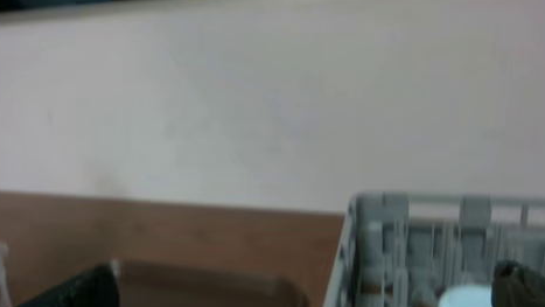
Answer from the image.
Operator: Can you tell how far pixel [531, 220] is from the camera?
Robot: about 439 mm
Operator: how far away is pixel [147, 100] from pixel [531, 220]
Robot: about 634 mm
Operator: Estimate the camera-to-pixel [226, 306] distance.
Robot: about 443 mm
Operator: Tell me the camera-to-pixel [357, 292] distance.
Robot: about 416 mm
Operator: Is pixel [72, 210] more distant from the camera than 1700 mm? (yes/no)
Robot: no
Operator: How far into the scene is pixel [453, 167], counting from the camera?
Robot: about 569 mm
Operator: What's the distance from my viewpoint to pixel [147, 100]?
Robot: about 712 mm
